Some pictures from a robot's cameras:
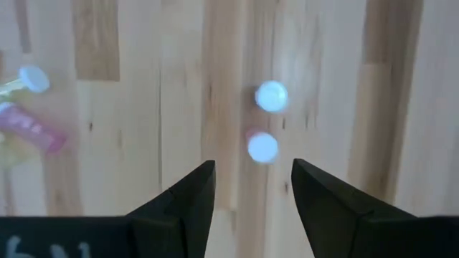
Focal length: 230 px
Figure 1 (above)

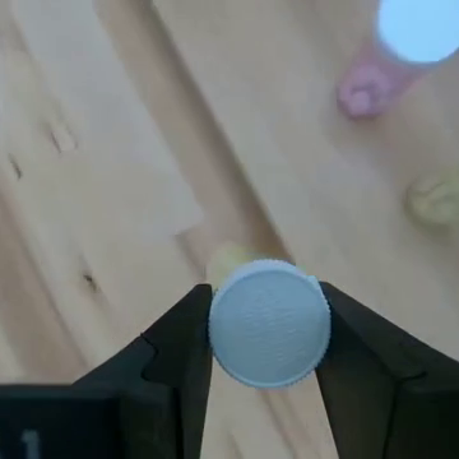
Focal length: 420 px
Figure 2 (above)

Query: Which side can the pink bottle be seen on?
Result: right
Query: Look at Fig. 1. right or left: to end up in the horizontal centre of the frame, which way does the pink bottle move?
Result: right
